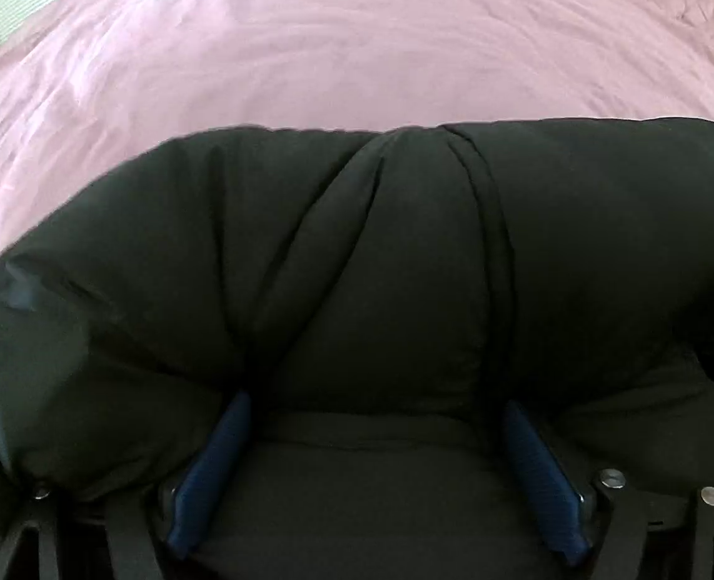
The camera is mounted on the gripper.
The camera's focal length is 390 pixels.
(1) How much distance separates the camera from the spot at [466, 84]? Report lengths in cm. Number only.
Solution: 21.9
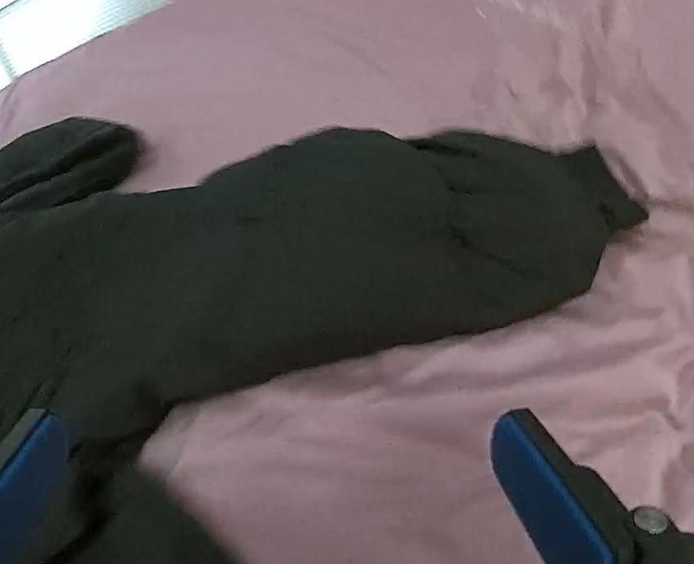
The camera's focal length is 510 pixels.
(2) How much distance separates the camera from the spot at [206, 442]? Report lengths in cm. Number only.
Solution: 27.4
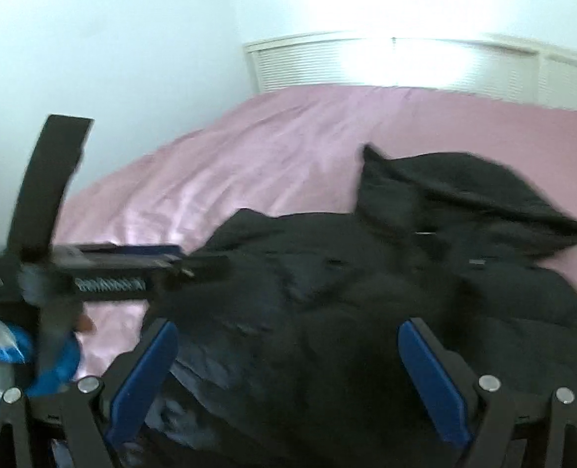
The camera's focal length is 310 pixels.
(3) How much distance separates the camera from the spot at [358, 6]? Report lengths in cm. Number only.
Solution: 105.9
